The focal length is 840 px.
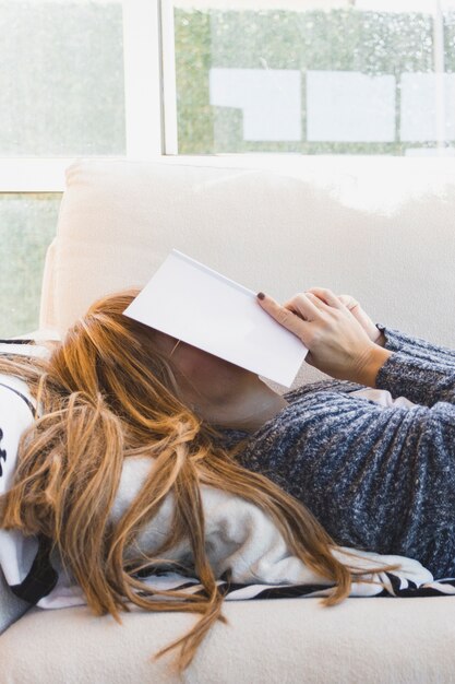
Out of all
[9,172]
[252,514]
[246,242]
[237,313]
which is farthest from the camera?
[9,172]

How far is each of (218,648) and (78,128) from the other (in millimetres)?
1557

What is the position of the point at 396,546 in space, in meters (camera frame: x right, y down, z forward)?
(0.19, 0.23, 0.94)

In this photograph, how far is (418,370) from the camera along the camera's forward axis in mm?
1070

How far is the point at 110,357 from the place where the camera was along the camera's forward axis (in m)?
1.04

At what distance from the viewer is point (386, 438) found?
37.6 inches

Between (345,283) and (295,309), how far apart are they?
0.22 m

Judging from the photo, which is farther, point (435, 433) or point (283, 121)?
point (283, 121)

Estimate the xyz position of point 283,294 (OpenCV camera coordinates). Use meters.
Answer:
(0.09, -0.07, 1.31)

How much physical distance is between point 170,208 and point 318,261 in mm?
250

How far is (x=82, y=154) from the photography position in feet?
6.75

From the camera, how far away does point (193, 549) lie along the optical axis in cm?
87

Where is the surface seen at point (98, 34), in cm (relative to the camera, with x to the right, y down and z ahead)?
(-31, -73, 201)

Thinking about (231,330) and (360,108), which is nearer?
(231,330)

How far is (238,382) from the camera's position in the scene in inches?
44.3

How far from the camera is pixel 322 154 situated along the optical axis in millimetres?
2070

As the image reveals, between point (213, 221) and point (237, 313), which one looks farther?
point (213, 221)

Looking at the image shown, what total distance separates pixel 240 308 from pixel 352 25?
48.5 inches

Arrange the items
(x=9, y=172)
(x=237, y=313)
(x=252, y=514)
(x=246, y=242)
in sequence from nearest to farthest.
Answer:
(x=252, y=514) < (x=237, y=313) < (x=246, y=242) < (x=9, y=172)

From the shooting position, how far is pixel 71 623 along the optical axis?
0.79 metres

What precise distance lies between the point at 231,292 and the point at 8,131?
1.20 metres

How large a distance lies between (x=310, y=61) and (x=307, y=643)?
1589mm

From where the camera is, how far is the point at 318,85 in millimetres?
2037
